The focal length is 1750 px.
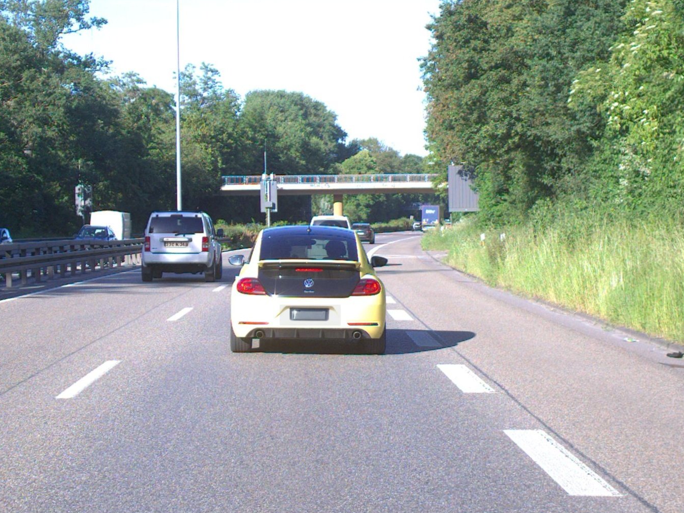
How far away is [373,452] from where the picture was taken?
37.9 feet

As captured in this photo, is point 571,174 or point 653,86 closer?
point 653,86

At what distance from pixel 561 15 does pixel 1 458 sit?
136 ft

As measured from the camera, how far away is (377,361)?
62.0 ft

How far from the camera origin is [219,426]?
42.1 feet

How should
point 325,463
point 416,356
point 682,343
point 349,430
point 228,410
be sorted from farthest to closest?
point 682,343 > point 416,356 > point 228,410 > point 349,430 > point 325,463

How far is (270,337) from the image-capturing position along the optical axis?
1904cm

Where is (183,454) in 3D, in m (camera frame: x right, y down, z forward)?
(-1.03, 1.28, 11.33)

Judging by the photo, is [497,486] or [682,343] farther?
[682,343]

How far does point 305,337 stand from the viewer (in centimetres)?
1847

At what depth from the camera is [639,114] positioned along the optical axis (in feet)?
147

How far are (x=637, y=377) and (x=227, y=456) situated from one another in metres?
7.02

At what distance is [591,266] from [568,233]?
24.1 feet

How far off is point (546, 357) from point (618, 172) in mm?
29499

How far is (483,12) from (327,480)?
49.4 m

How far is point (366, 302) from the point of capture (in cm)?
1848

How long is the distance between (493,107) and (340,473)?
49950mm

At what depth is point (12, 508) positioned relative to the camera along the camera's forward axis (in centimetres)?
911

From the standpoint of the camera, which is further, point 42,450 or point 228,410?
point 228,410

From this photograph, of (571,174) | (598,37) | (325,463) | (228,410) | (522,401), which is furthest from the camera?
(571,174)

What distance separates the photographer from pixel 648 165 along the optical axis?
43.1 meters

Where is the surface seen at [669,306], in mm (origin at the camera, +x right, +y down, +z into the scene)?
(4342, 654, 23228)

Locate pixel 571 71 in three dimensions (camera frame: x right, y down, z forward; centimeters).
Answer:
(658, -528, 5027)
